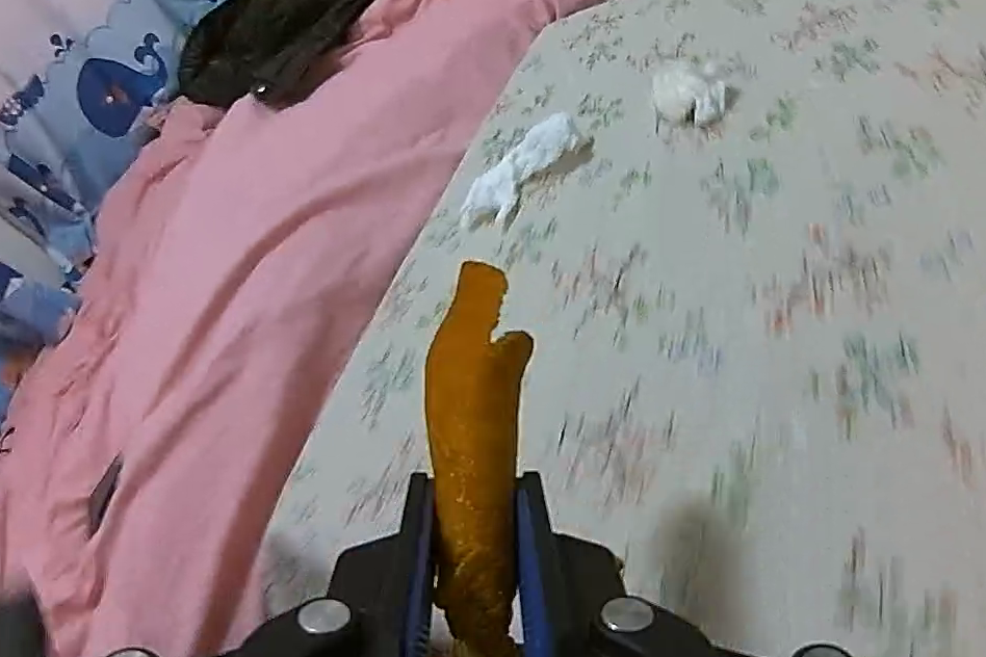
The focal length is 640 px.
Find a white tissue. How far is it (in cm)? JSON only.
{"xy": [495, 192], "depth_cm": 40.3}
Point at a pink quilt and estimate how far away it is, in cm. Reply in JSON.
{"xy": [258, 235], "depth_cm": 46.9}
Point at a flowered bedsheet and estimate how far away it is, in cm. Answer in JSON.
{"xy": [923, 361], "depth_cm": 16.9}
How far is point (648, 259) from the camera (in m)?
0.286
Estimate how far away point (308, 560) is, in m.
0.308
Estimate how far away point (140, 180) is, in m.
1.226
